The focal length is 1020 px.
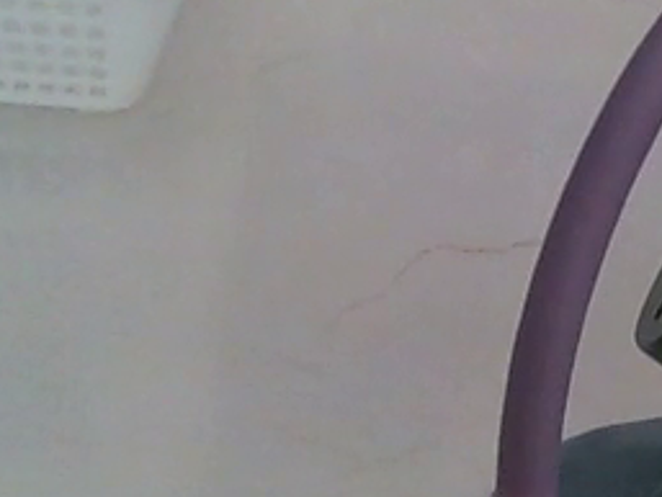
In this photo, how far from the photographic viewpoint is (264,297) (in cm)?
43.2

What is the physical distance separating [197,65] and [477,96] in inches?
5.73

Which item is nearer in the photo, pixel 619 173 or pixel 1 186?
pixel 619 173

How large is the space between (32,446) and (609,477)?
21.1 centimetres

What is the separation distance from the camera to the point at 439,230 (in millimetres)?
471

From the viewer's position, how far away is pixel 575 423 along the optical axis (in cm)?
41.0

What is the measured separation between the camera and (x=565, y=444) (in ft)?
1.293

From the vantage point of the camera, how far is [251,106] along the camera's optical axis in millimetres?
509

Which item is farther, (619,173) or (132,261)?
(132,261)

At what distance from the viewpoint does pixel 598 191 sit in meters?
0.109

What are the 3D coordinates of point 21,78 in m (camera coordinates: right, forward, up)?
(-0.130, 0.459, 0.073)

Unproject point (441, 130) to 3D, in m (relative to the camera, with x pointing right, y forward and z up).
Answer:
(0.057, 0.519, 0.061)

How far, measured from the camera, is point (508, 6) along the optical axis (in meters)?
0.602

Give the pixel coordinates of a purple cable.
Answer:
(557,418)

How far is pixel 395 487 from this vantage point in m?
0.381

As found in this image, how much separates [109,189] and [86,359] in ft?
0.294

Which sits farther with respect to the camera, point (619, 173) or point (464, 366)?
point (464, 366)

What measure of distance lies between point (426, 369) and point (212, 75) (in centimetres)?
19.5
